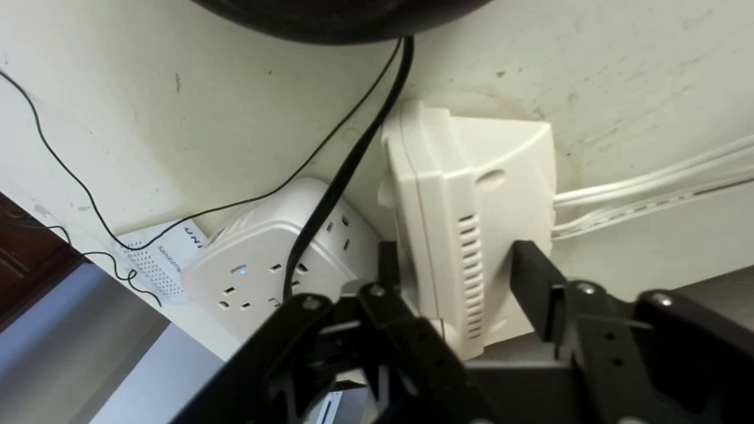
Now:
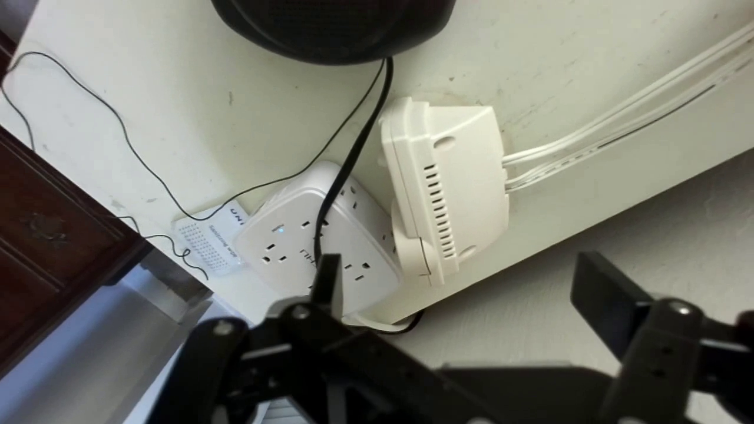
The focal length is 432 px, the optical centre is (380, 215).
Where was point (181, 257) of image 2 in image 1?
[126, 280]
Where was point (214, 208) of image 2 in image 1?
[163, 225]
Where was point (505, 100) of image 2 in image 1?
[579, 110]
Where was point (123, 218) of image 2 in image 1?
[52, 227]
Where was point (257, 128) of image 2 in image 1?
[216, 127]
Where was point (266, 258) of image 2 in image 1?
[224, 303]
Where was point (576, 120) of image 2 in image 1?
[682, 147]
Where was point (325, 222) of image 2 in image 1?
[302, 268]
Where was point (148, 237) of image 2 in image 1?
[85, 253]
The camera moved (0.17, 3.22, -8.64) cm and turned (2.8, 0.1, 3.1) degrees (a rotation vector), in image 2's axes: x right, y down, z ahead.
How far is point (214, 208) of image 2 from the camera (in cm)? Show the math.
Match in image 1: (163, 225)
Lens distortion: small
Without the rotation = (163, 225) rotated by (-2.8, -0.1, -3.1) degrees = (163, 258)
Disparity in x = 163 - 214 = -51 px
Pixels from centre = 163 - 380 = -217 px
Depth = (focal length × move right - pixels from centre × move ahead) / disparity = (432 × 0.17 - (-217) × (-8.64)) / (-51) = (73.44 - 1874.88) / (-51) = -1801.44 / (-51) = 35.3 cm
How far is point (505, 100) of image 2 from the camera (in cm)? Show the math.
Match in image 1: (579, 110)
Lens distortion: small
Without the rotation = (579, 110) rotated by (-2.8, -0.1, -3.1) degrees = (571, 122)
Disparity in x = 571 - 505 = 66 px
Pixels from centre = 571 - 380 = 191 px
Depth = (focal length × move right - pixels from centre × move ahead) / disparity = (432 × 0.17 - 191 × (-8.64)) / 66 = (73.44 - (-1650.24)) / 66 = 1723.68 / 66 = 26.1 cm
